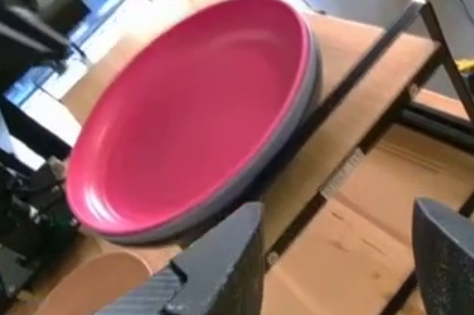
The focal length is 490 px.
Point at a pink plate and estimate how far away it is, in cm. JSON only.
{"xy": [199, 109], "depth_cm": 35.2}
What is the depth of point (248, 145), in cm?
30.0
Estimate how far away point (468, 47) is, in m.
1.726
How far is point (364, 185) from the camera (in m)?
0.452
